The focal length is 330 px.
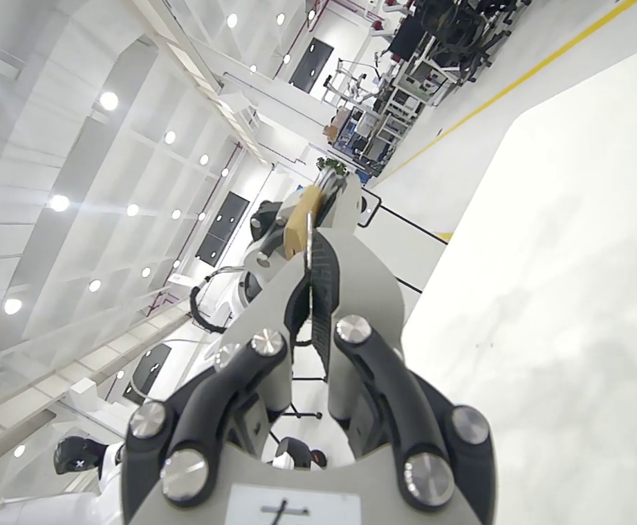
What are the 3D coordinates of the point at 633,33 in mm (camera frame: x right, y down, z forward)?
(1473, -1061, 1422)

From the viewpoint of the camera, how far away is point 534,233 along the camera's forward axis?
1.187ft

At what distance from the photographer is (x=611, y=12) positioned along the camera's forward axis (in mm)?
1685

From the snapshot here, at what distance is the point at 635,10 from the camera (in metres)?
1.465

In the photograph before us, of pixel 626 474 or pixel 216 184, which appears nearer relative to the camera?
pixel 626 474

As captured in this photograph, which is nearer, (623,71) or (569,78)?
(623,71)

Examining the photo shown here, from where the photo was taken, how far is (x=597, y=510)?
0.611 ft

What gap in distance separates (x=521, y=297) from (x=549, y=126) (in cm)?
24.7

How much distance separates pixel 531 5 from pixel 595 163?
4.159 m

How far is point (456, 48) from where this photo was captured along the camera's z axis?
3709 mm

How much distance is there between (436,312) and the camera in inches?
19.40

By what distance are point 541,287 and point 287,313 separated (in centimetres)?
31.3

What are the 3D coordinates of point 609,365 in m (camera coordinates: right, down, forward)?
(0.196, 0.069, 0.223)

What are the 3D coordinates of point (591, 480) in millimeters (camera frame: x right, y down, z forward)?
(166, 132, 199)

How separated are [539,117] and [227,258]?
6307 mm

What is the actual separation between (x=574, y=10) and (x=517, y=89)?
23.04 inches

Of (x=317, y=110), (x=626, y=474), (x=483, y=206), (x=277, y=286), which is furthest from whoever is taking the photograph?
(x=317, y=110)

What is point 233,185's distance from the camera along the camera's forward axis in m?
6.378

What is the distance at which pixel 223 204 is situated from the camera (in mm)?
6385

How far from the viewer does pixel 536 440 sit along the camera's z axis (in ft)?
0.818

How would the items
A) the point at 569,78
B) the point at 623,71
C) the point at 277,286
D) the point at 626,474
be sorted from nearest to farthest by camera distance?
1. the point at 277,286
2. the point at 626,474
3. the point at 623,71
4. the point at 569,78

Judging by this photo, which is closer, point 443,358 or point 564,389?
point 564,389

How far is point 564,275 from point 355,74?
6.890m
